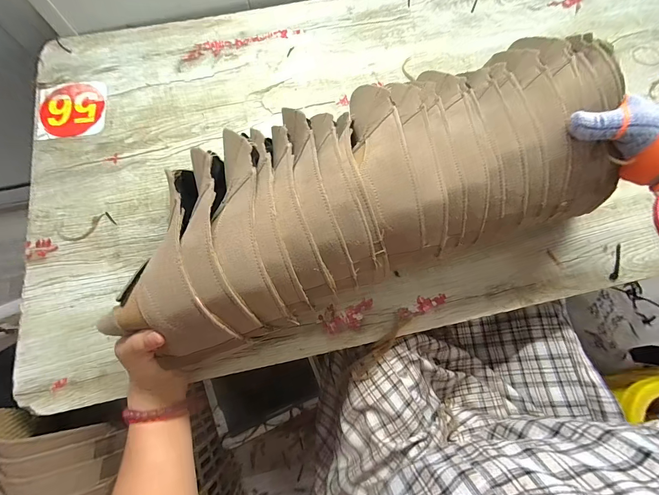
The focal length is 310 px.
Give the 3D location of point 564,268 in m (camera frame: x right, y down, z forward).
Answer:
(0.320, 0.028, 0.415)

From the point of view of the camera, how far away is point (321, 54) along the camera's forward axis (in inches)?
20.57

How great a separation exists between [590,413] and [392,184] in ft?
1.331

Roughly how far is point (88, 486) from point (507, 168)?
581 millimetres

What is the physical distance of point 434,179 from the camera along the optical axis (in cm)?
28.3

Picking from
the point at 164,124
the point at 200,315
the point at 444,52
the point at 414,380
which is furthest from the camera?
the point at 444,52

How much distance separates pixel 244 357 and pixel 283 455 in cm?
60.8

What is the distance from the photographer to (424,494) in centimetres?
23.2

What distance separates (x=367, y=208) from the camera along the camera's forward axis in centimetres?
27.7

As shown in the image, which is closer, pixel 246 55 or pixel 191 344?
pixel 191 344

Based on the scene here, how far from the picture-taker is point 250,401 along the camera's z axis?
94.9 centimetres

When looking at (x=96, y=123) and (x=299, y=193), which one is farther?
(x=96, y=123)

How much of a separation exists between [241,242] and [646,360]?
3.331ft

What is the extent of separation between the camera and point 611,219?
0.432 meters

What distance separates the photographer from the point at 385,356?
392 mm

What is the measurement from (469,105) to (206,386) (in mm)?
743

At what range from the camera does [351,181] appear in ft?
0.894

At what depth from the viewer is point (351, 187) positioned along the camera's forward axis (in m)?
0.271

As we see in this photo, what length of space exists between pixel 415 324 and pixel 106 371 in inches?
15.26

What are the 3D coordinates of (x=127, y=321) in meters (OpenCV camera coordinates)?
(-0.177, 0.064, 0.267)

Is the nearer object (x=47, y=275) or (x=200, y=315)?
(x=200, y=315)

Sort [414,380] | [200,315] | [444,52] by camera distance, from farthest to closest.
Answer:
[444,52] → [414,380] → [200,315]

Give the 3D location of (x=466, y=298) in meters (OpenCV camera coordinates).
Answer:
(0.180, 0.068, 0.402)
